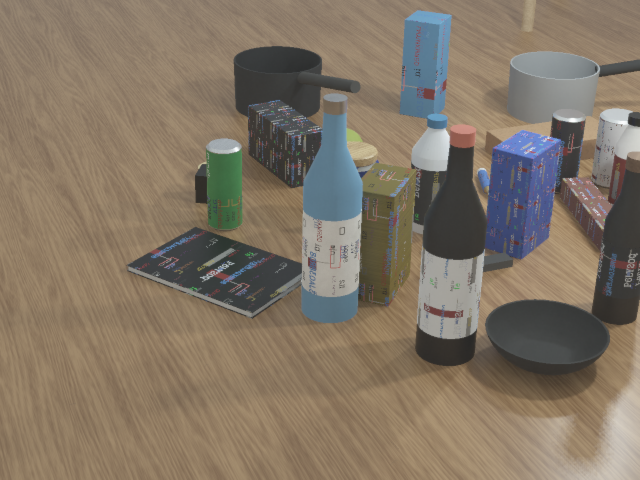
the bottle located at [452, 260] depth value: 1.35 m.
shallower of point [206, 98] and the can located at [224, 184]: The can located at [224, 184].
straight-line distance the bowl located at [547, 336] to the bottle located at [452, 260]: 0.21 m.
distance camera to the block located at [497, 262]: 1.64 m.
the can located at [224, 184] to the block located at [497, 262] straight line: 0.42 m.
the bowl located at [547, 336] observed depth: 1.48 m.
point [293, 238] observed depth: 1.73 m.
